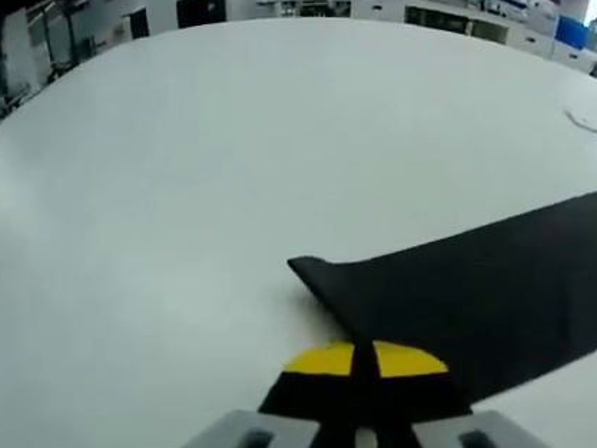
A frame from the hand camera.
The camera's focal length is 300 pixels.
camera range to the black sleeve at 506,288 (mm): 137
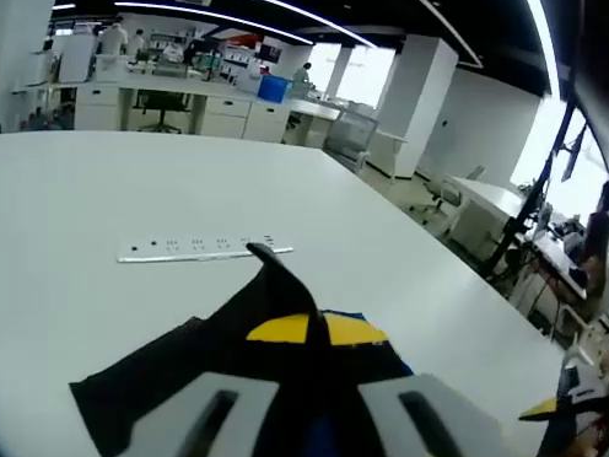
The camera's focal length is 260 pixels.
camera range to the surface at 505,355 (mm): 336
